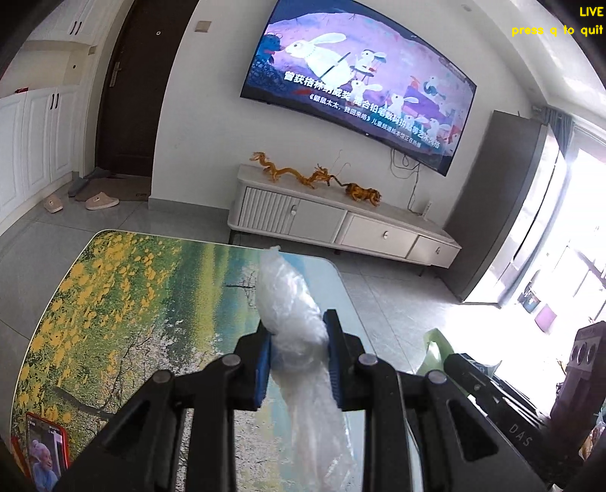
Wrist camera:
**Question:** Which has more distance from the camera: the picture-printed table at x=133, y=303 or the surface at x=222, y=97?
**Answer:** I think the surface at x=222, y=97.

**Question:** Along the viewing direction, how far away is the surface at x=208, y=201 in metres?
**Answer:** Roughly 1.41 m from the viewpoint.

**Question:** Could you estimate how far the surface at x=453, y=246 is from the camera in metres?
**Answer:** About 1.63 m.

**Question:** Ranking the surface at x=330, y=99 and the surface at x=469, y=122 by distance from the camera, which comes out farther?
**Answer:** the surface at x=469, y=122

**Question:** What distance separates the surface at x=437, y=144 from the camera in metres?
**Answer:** Somewhere near 1.33 m.

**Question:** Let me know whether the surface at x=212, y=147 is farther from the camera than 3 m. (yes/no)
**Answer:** No

